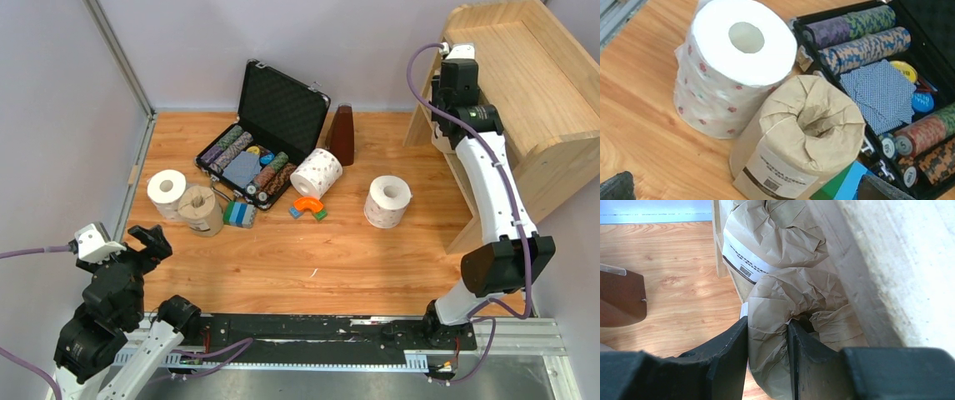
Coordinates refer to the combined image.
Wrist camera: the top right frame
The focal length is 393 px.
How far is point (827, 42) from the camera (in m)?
0.535
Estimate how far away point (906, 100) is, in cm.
54.7
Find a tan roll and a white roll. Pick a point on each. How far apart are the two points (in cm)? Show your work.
Tan roll: at (799, 143), depth: about 34.5 cm
White roll: at (734, 66), depth: about 36.4 cm
Gap across the image: about 9.2 cm
Depth gap = 36.4 - 34.5 = 1.9 cm
Distance = sqrt(gap across the image^2 + depth gap^2) = sqrt(9.2^2 + 1.9^2) = 9.4 cm
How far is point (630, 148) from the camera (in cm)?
41.5
